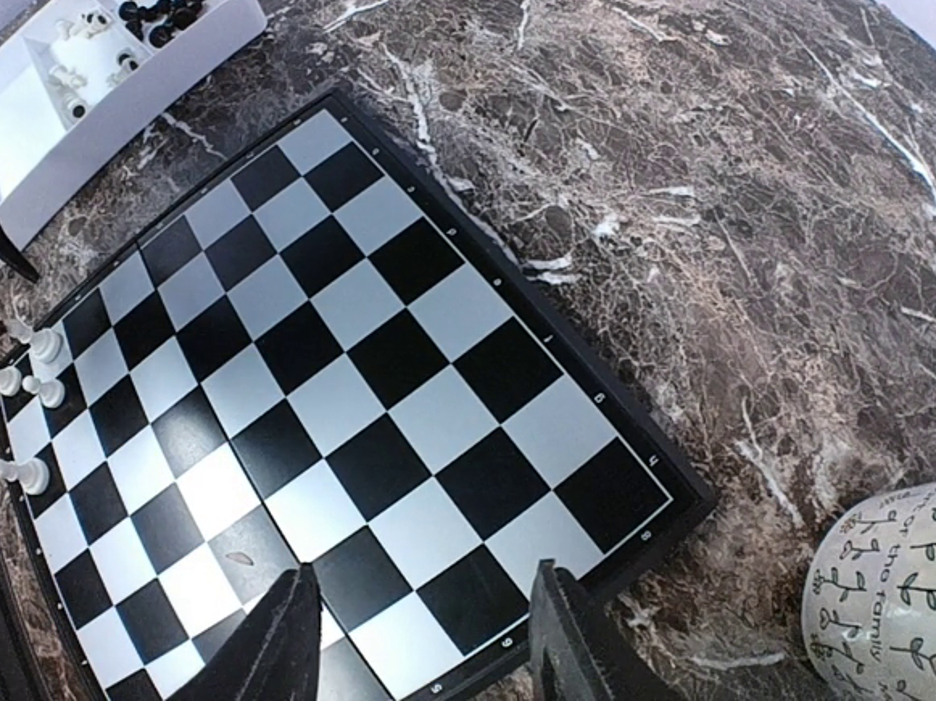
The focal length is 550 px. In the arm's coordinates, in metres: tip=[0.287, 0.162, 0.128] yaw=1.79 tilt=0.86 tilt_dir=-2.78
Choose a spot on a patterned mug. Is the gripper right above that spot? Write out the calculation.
Patterned mug: at (877, 539)
Spot straight below the gripper: (471, 567)
Offset right in the picture ≈ 0.142 m
Offset up in the picture ≈ -0.007 m (measured in the arm's xy plane; from this camera angle, the point appears above the landing spot)
Picture right, in the arm's axes = (cos(yaw), sin(yaw)) = (cos(1.79), sin(1.79)) = (-0.217, 0.976)
Picture up, in the arm's axes = (-sin(yaw), cos(yaw)) = (-0.976, -0.217)
Move = offset right · picture right + offset up · picture up = 0.142 · (-0.217, 0.976) + (-0.007) · (-0.976, -0.217) = (-0.024, 0.140) m
Goal = tip + move = (0.287, 0.162) + (-0.024, 0.140) = (0.263, 0.302) m
Distance to move = √((-0.024)² + 0.140²) = 0.142 m
Lined up (within 0.02 m)? 0.142 ≥ 0.02, so no
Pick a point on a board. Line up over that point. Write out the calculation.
Board: at (311, 371)
Spot straight below the gripper: (471, 567)
Offset right in the picture ≈ -0.064 m
Offset up in the picture ≈ 0.079 m
Picture right, in the arm's axes = (cos(yaw), sin(yaw)) = (cos(1.79), sin(1.79)) = (-0.217, 0.976)
Picture up, in the arm's axes = (-sin(yaw), cos(yaw)) = (-0.976, -0.217)
Move = offset right · picture right + offset up · picture up = -0.064 · (-0.217, 0.976) + 0.079 · (-0.976, -0.217) = (-0.063, -0.080) m
Goal = tip + move = (0.287, 0.162) + (-0.063, -0.080) = (0.224, 0.082) m
Distance to move = √((-0.063)² + (-0.080)²) = 0.102 m
Lined up before moving (within 0.02 m)? 0.102 ≥ 0.02, so no
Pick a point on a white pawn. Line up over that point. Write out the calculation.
White pawn: at (7, 377)
Spot straight below the gripper: (471, 567)
Offset right in the picture ≈ -0.257 m
Offset up in the picture ≈ 0.078 m
Picture right, in the arm's axes = (cos(yaw), sin(yaw)) = (cos(1.79), sin(1.79)) = (-0.217, 0.976)
Picture up, in the arm's axes = (-sin(yaw), cos(yaw)) = (-0.976, -0.217)
Move = offset right · picture right + offset up · picture up = -0.257 · (-0.217, 0.976) + 0.078 · (-0.976, -0.217) = (-0.020, -0.268) m
Goal = tip + move = (0.287, 0.162) + (-0.020, -0.268) = (0.267, -0.106) m
Distance to move = √((-0.020)² + (-0.268)²) = 0.269 m
Lined up before moving (within 0.02 m)? 0.269 ≥ 0.02, so no
